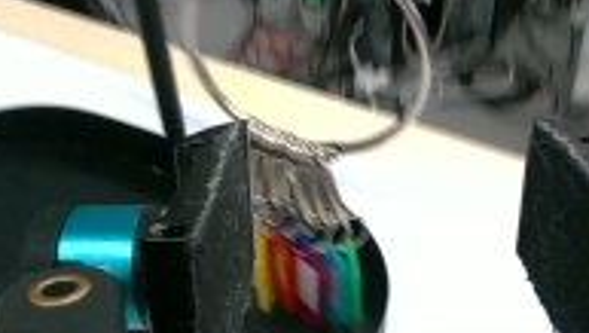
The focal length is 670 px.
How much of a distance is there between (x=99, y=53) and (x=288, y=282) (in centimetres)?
32.1

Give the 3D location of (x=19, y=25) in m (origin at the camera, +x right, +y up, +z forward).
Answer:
(-0.235, 0.120, 0.594)

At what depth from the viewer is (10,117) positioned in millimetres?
416

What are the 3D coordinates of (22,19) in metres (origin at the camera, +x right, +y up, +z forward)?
(-0.237, 0.128, 0.605)

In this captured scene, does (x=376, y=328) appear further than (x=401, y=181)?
No

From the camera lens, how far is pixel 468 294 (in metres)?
0.324

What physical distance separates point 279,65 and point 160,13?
143.9 centimetres

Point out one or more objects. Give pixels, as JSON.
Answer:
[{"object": "key ring", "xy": [315, 35]}]

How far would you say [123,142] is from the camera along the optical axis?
15.81 inches

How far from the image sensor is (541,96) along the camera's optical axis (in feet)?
5.249

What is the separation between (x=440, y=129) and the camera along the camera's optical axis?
5.011 ft

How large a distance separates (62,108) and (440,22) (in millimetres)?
1480

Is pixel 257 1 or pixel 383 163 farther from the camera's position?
pixel 257 1

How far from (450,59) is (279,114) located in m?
1.361

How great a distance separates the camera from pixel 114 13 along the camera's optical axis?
5.121 feet

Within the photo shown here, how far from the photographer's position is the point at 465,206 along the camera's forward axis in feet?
1.226

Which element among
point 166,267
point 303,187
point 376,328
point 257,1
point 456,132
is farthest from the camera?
point 257,1

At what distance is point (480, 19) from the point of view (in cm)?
170.1
